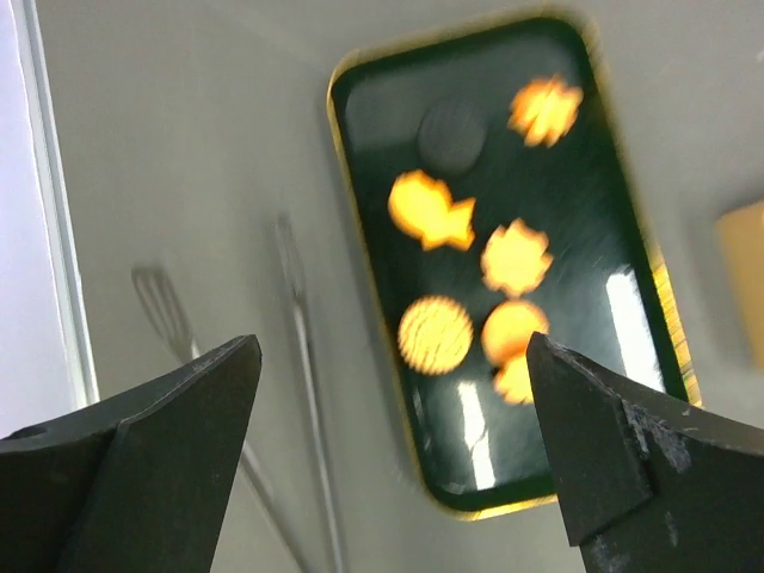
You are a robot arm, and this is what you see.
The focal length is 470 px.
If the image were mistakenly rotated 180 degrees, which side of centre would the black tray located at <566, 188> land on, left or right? left
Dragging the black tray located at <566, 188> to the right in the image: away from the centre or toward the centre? away from the centre
